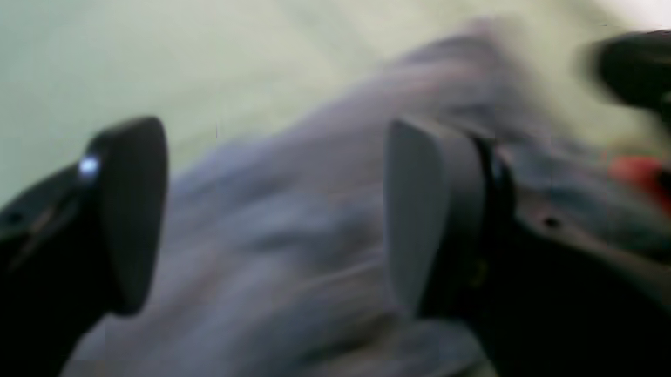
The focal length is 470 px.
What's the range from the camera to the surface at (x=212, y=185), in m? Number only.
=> 0.258
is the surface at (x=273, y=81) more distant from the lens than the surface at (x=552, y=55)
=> nope
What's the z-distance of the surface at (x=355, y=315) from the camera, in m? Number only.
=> 0.242
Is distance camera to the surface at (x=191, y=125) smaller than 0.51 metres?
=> yep
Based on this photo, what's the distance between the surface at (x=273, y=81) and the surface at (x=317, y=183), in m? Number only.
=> 0.086
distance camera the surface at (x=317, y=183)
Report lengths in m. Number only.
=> 0.273
